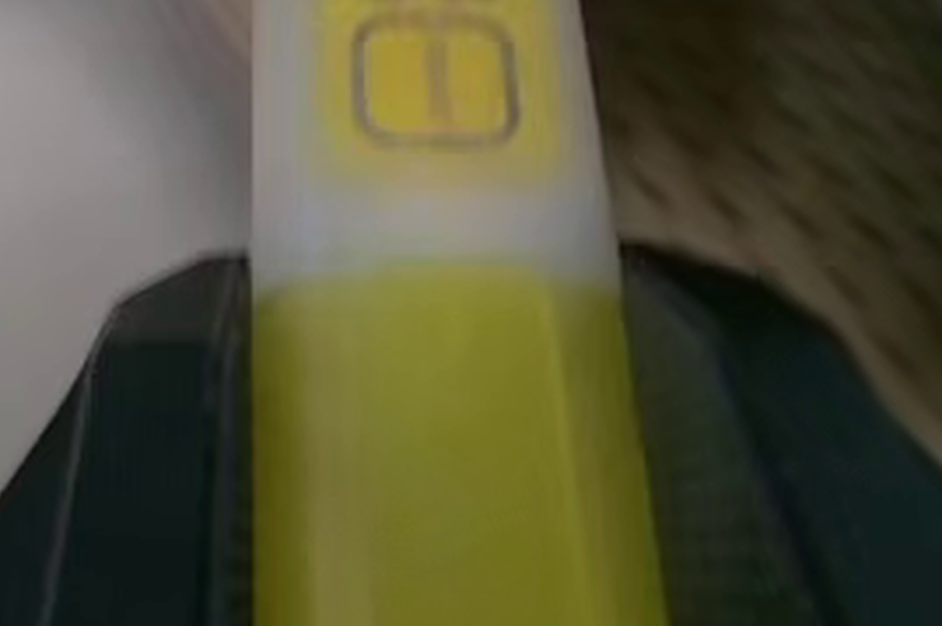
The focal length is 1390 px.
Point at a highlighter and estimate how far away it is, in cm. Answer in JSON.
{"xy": [428, 424], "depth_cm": 8.4}
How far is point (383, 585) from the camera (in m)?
0.08
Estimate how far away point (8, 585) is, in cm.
6.5
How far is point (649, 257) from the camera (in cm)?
9.0
